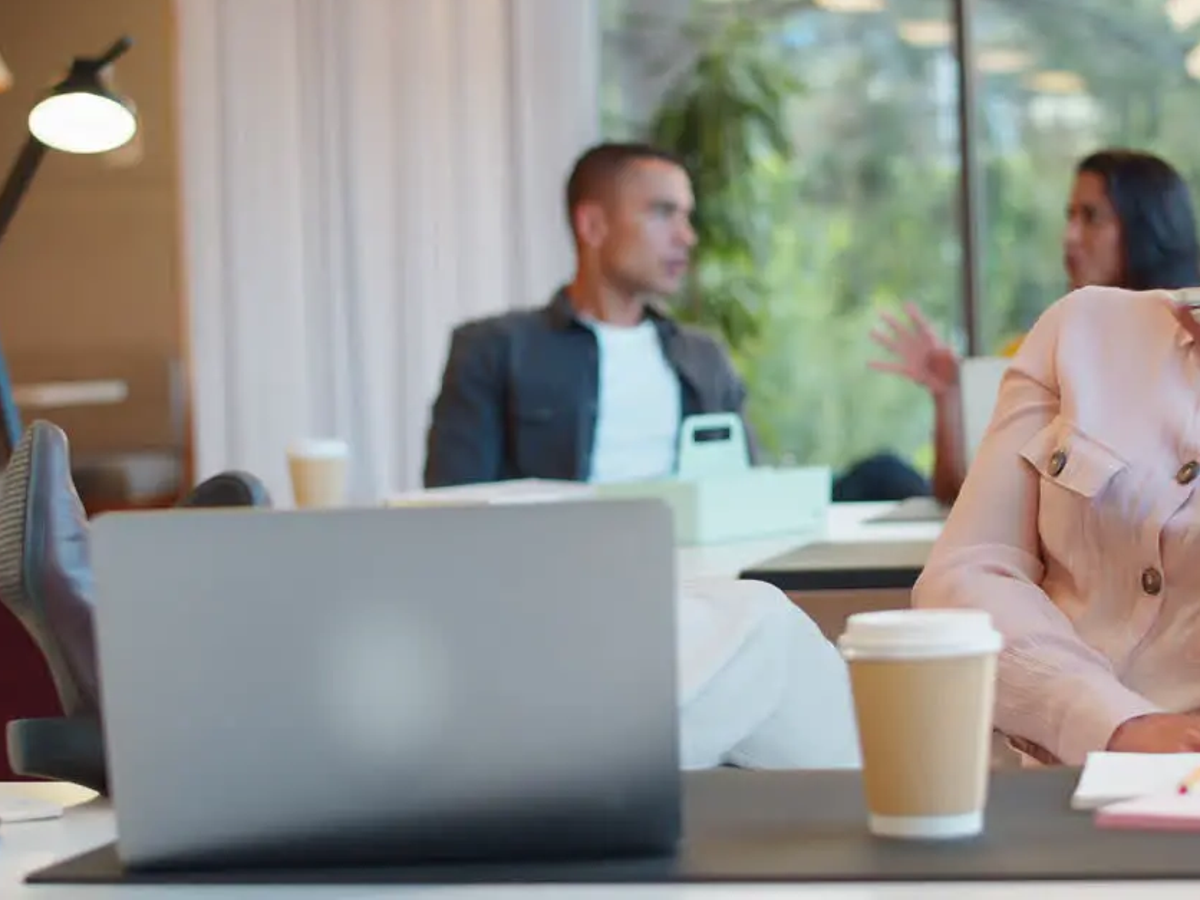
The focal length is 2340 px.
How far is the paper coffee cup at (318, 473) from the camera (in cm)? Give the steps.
Endpoints: (318, 438), (318, 507)
True span ≈ 10.7 cm
Span in pixels = 507 - 438 = 69 px
Distance from the camera = focal length · true span / span in pixels = 2340 · 10.7 / 69 = 362.9 cm
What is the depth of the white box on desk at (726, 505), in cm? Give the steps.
Endpoints: (601, 496), (830, 472)
True span ≈ 33.2 cm
Span in pixels = √((830 - 601)² + (496 - 472)²) = 230 px
Distance from the camera = focal length · true span / span in pixels = 2340 · 33.2 / 230 = 337.8 cm
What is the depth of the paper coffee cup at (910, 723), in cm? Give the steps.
Endpoints: (919, 609), (919, 839)
True span ≈ 11.8 cm
Span in pixels = 839 - 609 = 230 px
Distance from the camera = focal length · true span / span in pixels = 2340 · 11.8 / 230 = 120.1 cm
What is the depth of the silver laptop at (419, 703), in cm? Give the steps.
Endpoints: (100, 692), (675, 677)
True span ≈ 28.8 cm
Span in pixels = √((675 - 100)² + (692 - 677)²) = 575 px
Distance from the camera = focal length · true span / span in pixels = 2340 · 28.8 / 575 = 117.2 cm
